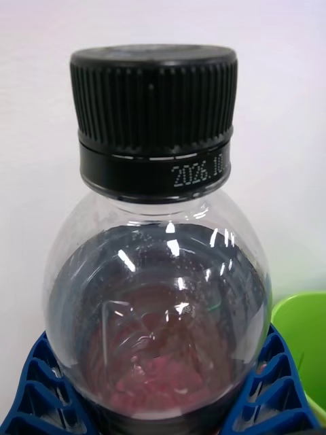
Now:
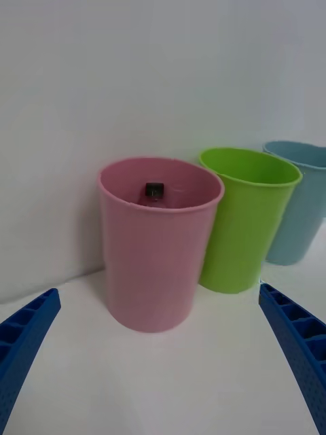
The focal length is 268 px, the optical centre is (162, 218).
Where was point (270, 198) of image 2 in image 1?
out of view
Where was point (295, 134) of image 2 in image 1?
out of view
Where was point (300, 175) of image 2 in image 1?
out of view
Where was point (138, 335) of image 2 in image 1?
out of view
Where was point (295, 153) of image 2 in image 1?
out of view
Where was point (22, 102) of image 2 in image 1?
out of view
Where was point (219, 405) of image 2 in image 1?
out of view
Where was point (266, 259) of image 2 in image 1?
out of view
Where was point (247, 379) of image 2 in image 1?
out of view
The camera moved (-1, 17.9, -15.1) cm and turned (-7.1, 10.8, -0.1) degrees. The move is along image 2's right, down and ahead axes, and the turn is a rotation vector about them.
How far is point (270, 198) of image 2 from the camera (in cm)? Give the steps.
In image 1: out of view, so can't triangulate
Depth by eye ≈ 37.7 cm
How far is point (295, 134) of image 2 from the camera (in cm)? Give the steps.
In image 1: out of view, so can't triangulate
Depth by eye ≈ 61.7 cm
